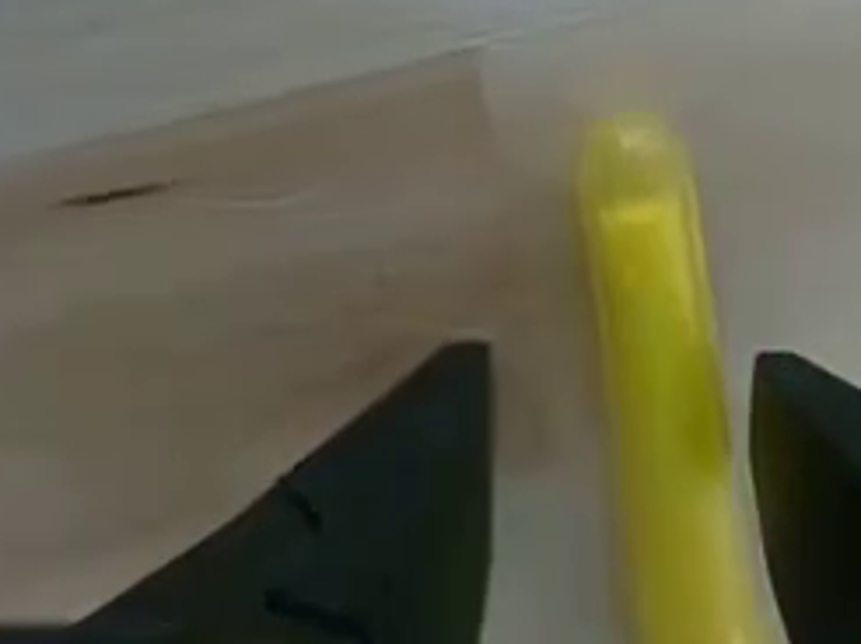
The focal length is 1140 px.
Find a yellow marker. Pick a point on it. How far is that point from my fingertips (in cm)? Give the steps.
Where the fingertips would meet: pixel (622, 398), depth ≈ 11.0 cm
Yellow marker: pixel (691, 589), depth ≈ 11.1 cm
Forward = object depth - fingertip depth = 11.1 - 11.0 = 0.1 cm
Right of the fingertips ≈ 0.7 cm
Down from the fingertips ≈ 1.9 cm
Total distance = √(forward² + right² + down²) = √(0.1² + 0.7² + 1.9²) = 2.0 cm
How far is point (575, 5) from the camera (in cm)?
9.7
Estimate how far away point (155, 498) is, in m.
0.10
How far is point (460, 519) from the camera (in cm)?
9.4
